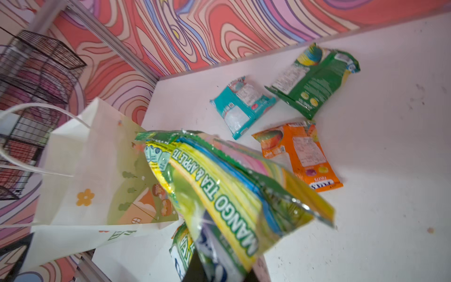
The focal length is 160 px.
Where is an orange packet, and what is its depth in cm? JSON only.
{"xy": [289, 142], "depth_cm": 31.7}
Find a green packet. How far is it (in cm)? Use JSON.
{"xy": [320, 71], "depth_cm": 35.3}
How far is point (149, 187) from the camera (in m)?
0.367
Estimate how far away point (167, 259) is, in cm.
41.0
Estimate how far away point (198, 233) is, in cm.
6.7
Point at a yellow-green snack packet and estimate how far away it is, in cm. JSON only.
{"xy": [242, 201], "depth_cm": 6.7}
